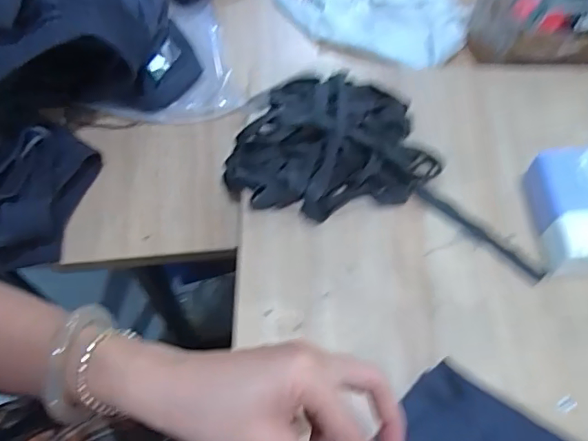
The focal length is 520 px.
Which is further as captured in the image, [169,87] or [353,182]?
[169,87]

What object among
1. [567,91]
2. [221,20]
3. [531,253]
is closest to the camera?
[531,253]

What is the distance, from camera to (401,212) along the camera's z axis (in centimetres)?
55.3

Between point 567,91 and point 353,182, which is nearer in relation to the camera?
point 353,182

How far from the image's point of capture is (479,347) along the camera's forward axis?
1.619ft

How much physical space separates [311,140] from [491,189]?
8.04 inches

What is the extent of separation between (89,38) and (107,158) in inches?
6.02

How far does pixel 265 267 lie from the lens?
538 mm

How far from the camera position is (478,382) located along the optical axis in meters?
0.471

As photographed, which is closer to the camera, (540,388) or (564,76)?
(540,388)

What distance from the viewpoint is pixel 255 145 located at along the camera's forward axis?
0.579 metres

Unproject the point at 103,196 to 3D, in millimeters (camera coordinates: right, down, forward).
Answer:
(-223, -28, 614)

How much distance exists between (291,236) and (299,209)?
0.102 feet

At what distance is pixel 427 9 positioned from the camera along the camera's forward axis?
747 mm

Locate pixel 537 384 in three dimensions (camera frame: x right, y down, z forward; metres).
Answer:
(0.223, 0.150, 0.480)

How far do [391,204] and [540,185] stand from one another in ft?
0.494

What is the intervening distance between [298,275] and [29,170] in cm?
30.2

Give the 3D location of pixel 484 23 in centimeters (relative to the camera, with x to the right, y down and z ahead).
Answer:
(24.9, -25.9, 68.7)

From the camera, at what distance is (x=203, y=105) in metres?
0.667

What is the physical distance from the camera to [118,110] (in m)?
0.665

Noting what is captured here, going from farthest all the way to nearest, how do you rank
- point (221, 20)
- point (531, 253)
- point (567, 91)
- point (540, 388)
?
point (221, 20) > point (567, 91) > point (531, 253) > point (540, 388)

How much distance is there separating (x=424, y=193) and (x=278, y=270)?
7.21 inches

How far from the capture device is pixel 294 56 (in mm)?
747
